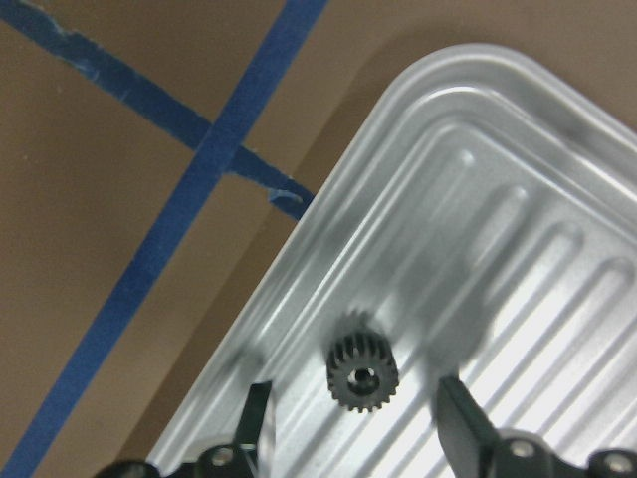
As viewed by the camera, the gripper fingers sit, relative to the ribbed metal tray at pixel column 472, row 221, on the left.
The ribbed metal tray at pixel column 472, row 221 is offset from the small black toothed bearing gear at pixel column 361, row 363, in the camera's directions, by 1.3 in to the right, 1.7 in up and 0.0 in back.
